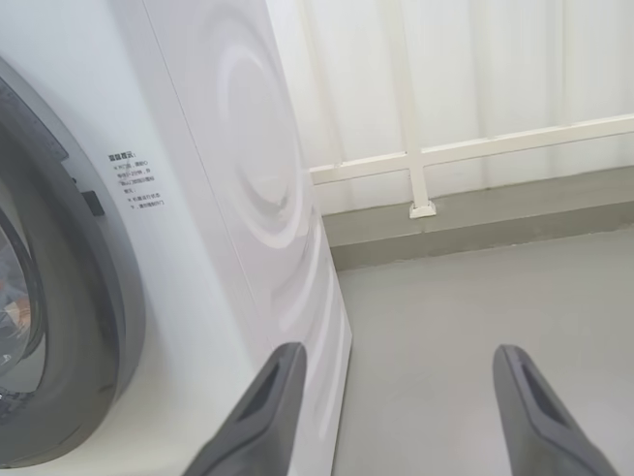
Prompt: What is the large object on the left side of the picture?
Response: A white front-loading washing machine

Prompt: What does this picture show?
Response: A gripper's two grey fingers reach over a grey floor beside a white front-loading washing machine, with a white railing behind.

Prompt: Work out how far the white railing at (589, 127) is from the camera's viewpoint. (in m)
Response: about 1.22 meters

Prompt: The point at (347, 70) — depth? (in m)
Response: about 1.32 meters

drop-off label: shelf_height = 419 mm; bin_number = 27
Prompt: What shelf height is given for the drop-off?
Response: The shelf height given is 419 mm.

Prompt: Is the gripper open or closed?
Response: The gripper is open.

